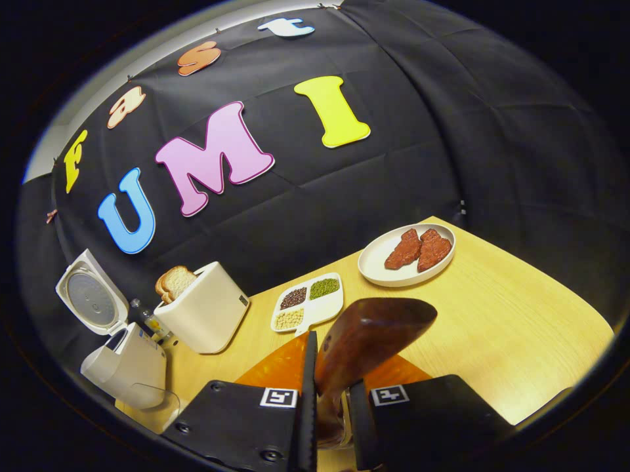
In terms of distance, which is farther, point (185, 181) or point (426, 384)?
point (185, 181)

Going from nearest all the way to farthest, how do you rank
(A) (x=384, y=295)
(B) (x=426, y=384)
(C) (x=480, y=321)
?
1. (B) (x=426, y=384)
2. (C) (x=480, y=321)
3. (A) (x=384, y=295)

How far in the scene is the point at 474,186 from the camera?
556 mm

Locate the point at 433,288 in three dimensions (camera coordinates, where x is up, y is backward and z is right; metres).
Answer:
(-0.090, -0.277, 0.181)

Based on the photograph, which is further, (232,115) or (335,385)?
(232,115)

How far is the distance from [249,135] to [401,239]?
539 millimetres

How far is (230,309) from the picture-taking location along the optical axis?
0.444m

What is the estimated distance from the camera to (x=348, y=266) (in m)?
0.496

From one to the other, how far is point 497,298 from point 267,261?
62.0 cm

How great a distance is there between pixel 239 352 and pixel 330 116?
2.409 feet

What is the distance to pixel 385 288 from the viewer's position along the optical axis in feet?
1.143

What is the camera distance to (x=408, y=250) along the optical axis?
38.6cm

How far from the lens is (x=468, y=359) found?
5.42 inches

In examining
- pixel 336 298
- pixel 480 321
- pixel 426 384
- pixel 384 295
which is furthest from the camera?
pixel 336 298

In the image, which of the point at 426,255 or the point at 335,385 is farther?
the point at 426,255

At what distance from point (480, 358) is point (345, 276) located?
0.347 meters

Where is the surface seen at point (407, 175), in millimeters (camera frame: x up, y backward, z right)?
(224, -606, 296)

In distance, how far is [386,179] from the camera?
607 millimetres

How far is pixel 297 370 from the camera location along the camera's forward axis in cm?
8.6

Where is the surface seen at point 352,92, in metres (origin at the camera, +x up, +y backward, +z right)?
(0.527, -0.518, 0.111)

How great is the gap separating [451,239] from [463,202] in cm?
46.1

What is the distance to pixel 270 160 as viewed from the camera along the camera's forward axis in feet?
1.882

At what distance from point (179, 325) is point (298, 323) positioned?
25.6 cm
